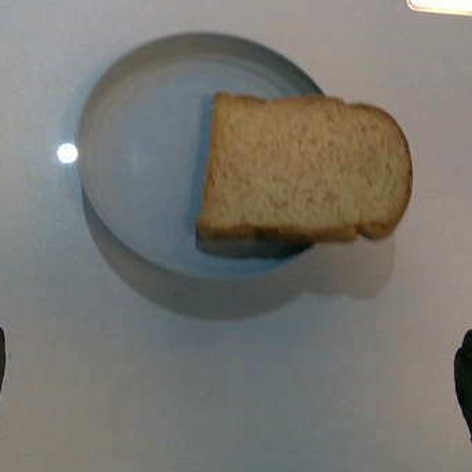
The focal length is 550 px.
If someone accidentally deleted half the image and the part of the plate at (138, 143) vanished, which half went, left or right?
Answer: left
Without any mirroring error, which side of the gripper does the bread at (304, 169) show up on in the camera image, right or left?
Answer: right
